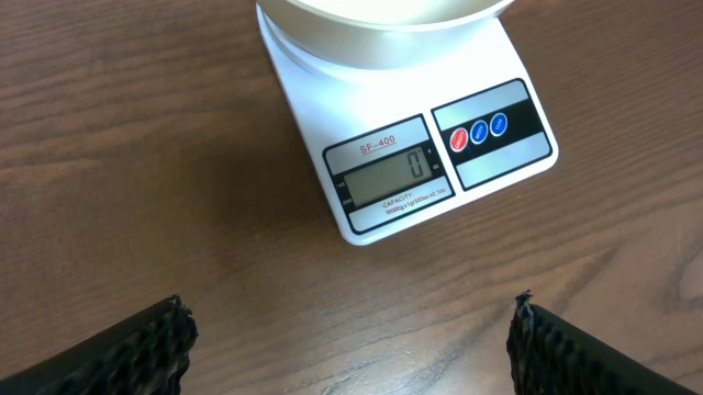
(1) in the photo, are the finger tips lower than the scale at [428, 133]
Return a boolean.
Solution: true
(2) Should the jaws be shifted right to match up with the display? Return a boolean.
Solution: true
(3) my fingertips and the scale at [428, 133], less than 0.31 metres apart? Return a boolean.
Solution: true
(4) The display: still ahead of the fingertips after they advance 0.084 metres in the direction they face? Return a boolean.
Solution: true
